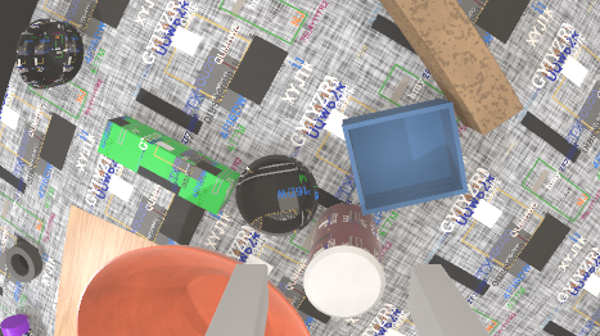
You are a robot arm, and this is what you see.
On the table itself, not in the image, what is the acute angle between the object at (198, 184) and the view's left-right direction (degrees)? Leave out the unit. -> 27
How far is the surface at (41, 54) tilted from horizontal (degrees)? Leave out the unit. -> 1
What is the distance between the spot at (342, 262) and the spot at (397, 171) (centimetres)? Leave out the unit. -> 13.7
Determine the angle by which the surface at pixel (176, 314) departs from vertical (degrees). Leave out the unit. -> 45
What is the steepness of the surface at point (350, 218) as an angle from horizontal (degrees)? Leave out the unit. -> 90
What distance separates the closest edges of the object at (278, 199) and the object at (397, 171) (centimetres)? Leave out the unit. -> 3.7
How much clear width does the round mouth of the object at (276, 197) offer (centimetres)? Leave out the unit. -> 7.5
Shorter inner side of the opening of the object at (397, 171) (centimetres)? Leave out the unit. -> 7.5
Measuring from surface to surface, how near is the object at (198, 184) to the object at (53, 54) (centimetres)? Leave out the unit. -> 7.7
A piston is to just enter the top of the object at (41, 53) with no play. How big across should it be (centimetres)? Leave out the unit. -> 7.2
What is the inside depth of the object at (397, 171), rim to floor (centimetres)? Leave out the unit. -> 4.9
